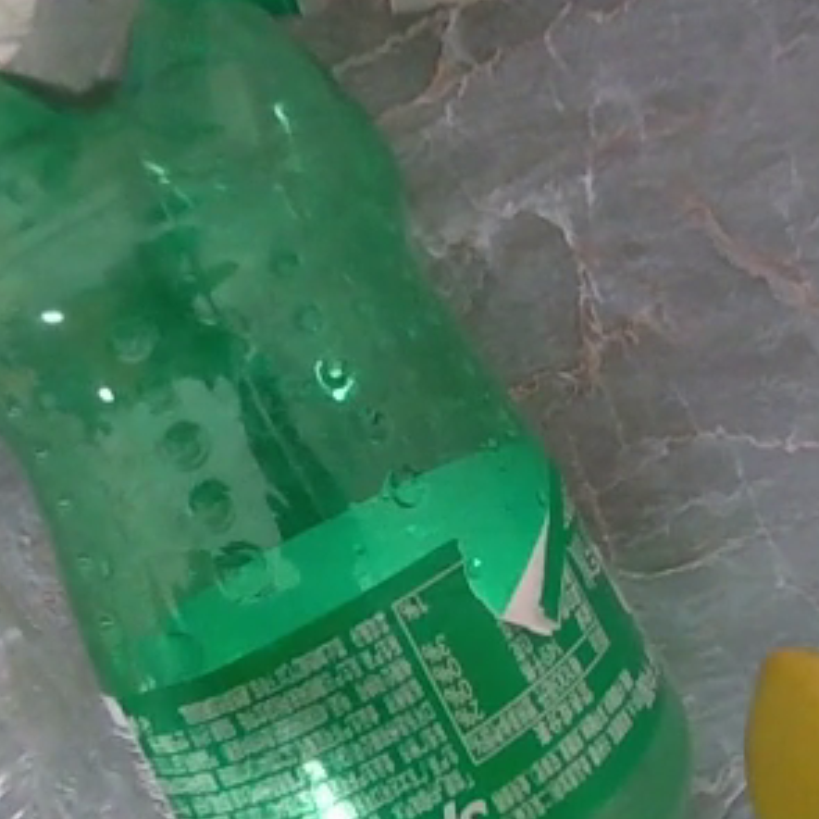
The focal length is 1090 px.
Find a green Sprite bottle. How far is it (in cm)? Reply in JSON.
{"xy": [290, 553], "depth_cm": 10.8}
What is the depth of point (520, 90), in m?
0.165
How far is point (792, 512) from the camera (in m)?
0.160
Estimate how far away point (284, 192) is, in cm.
11.7
